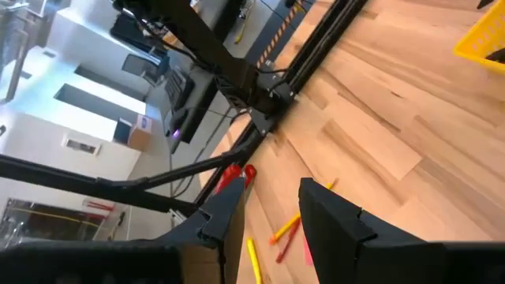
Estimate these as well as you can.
Input: Is the yellow bin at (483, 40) beyond where the jaws end up after a 400 millimetres advance along their pointing direction?
Output: no
Input: Aligning with the yellow bin. Lateral correction? Vertical correction? [millimetres]
Output: right: 250 millimetres, then up: 64 millimetres
